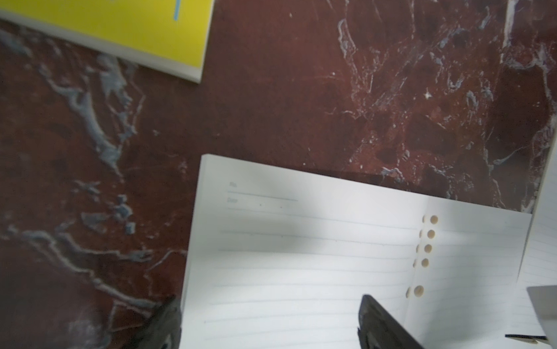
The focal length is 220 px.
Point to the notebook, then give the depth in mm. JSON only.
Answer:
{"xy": [296, 255], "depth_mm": 117}

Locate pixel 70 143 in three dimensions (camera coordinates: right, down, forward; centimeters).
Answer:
(-7.2, -1.0, 7.4)

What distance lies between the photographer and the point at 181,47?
0.07 m

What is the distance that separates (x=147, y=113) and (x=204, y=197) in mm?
38

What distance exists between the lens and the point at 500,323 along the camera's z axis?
22.4cm

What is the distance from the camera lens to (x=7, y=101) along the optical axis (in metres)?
0.07

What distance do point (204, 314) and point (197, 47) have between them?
10.3 cm

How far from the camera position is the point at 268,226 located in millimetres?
109

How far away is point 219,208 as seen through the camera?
0.321 feet

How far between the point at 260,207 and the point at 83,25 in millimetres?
86

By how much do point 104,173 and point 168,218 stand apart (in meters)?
0.03

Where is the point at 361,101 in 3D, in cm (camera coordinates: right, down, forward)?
(4.5, -3.8, 12.5)

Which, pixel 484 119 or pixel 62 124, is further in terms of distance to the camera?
pixel 484 119

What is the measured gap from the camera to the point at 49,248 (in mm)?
74

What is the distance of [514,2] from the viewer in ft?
0.58

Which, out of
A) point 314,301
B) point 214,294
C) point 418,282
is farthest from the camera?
point 418,282

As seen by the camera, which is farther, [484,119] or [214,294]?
[484,119]

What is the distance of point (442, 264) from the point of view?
6.83 inches
